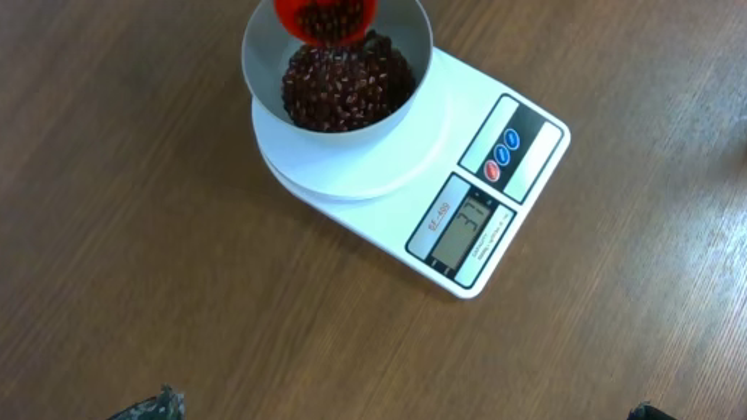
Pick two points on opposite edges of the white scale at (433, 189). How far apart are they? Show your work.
True size: about 15.2 cm
Opposite edges: (347, 228), (452, 58)
Size in pixels = sqrt((452 - 347)^2 + (228 - 58)^2) = 200 px
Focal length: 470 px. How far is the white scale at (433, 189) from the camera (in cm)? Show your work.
Distance = focal length * true size / size in pixels = 470 * 15.2 / 200 = 35.7 cm
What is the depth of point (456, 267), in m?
0.33
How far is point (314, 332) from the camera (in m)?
0.34
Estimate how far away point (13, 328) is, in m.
0.35
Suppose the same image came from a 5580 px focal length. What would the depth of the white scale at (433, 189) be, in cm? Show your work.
Distance = focal length * true size / size in pixels = 5580 * 15.2 / 200 = 424.1 cm
